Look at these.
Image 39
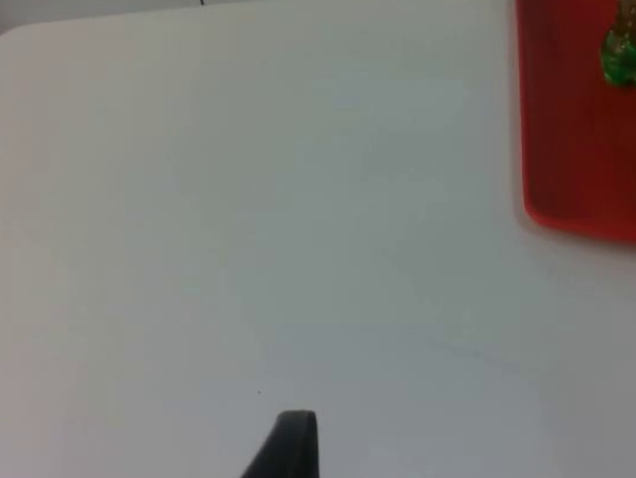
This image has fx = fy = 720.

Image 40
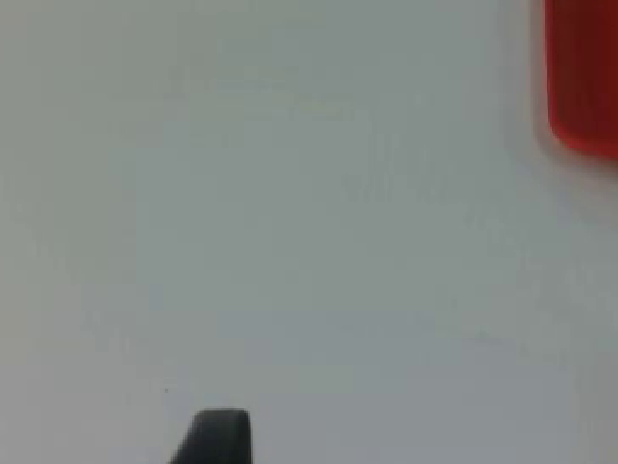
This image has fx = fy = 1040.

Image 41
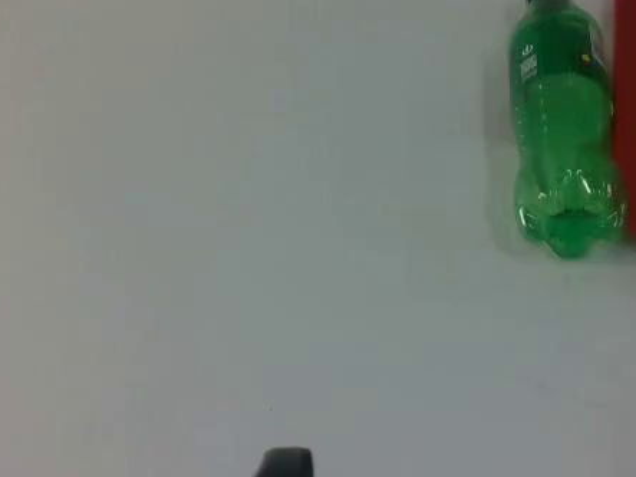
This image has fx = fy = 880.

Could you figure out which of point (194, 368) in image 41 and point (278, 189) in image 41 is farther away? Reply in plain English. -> Point (278, 189) in image 41, by depth.
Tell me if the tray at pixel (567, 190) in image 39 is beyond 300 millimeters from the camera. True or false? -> True
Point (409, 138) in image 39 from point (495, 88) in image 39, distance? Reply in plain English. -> approx 96 millimeters
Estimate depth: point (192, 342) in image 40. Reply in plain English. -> Point (192, 342) in image 40 sits about 466 millimeters away.
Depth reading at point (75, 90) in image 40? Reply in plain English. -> Its depth is about 568 millimeters.
